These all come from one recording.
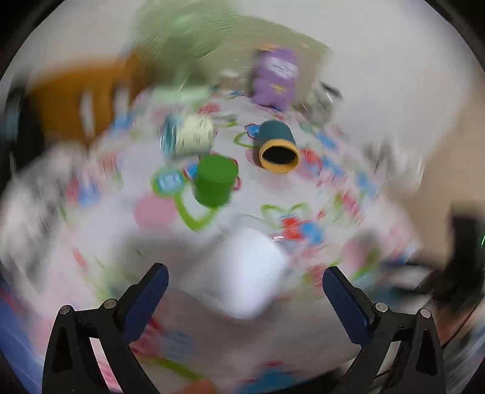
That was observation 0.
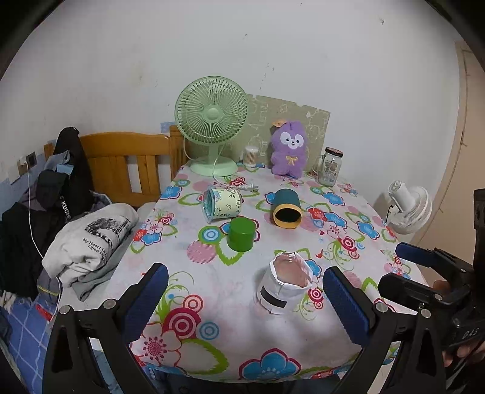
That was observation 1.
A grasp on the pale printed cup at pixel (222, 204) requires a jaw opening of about 6.8 centimetres.
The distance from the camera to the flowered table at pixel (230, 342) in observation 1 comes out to 20.4 centimetres.
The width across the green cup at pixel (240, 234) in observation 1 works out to 5.2 centimetres.
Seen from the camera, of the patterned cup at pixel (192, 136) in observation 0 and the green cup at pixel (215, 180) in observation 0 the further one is the patterned cup.
